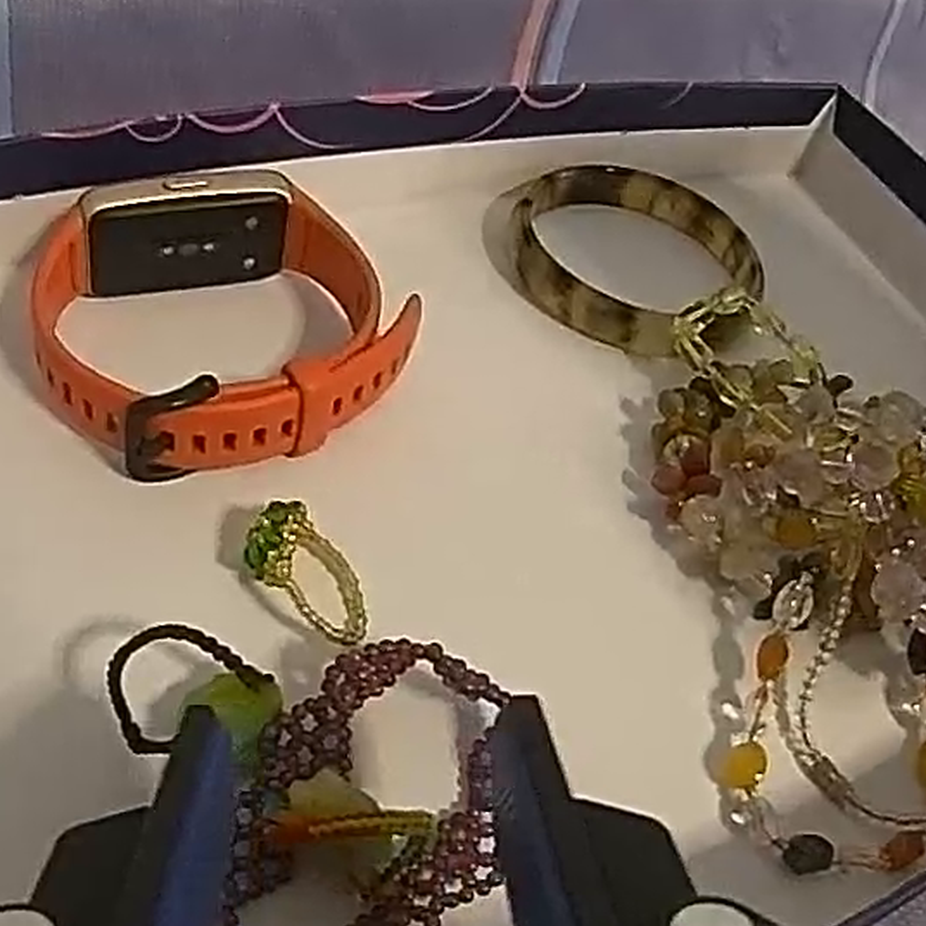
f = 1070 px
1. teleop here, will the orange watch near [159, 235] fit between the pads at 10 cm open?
Yep.
